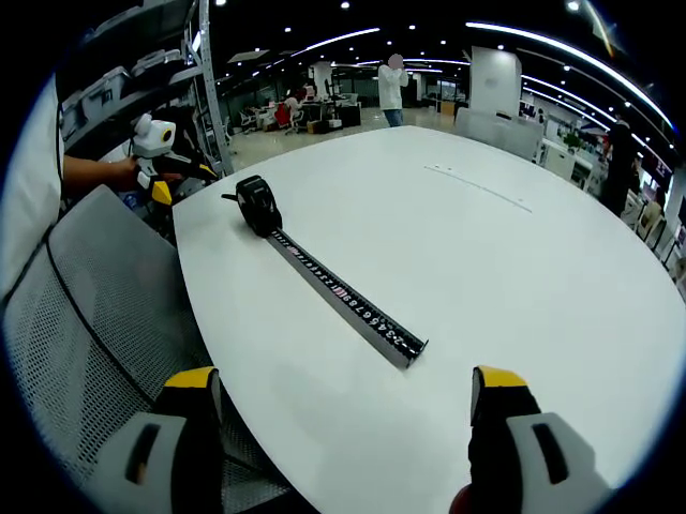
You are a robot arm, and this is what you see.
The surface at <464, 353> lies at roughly 7 inches from the camera.
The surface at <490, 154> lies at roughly 26 inches from the camera.
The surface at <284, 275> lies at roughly 11 inches from the camera.
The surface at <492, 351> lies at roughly 7 inches from the camera.
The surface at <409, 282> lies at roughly 10 inches from the camera.
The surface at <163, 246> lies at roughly 12 inches from the camera.
